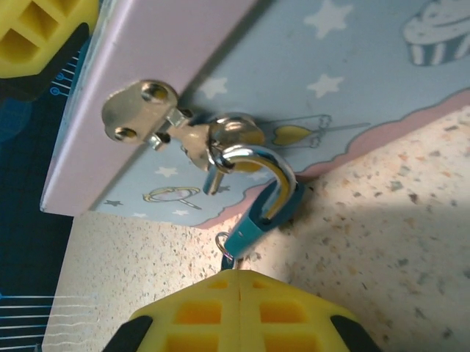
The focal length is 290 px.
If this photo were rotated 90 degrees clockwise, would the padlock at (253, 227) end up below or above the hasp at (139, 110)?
Below.
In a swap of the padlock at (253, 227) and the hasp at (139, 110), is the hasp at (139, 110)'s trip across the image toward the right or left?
Right.
